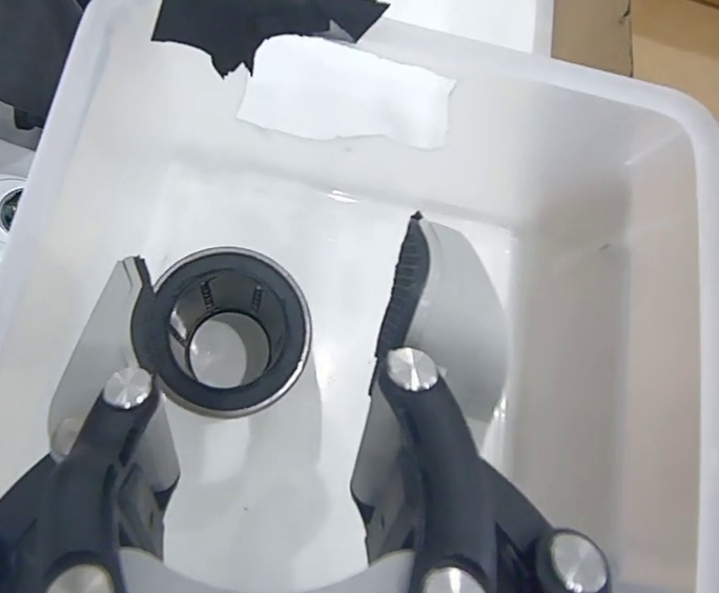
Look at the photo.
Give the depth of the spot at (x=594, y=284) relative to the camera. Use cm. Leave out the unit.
20.2
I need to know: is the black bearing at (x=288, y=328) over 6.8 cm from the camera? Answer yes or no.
Yes.
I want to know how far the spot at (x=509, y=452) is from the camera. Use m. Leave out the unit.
0.230
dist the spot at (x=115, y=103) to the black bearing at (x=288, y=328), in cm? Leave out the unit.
9.8
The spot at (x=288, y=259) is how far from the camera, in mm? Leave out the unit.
229
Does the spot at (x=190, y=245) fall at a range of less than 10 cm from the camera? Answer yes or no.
No.
